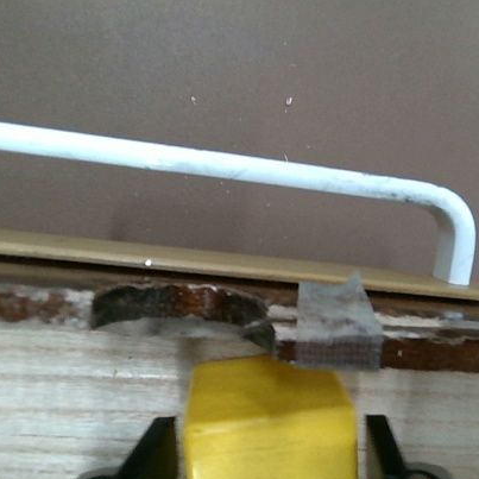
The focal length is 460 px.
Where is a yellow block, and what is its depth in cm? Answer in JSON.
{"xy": [270, 426], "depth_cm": 12.2}
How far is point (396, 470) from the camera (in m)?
0.119
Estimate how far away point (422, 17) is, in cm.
26.6
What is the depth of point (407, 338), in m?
0.105
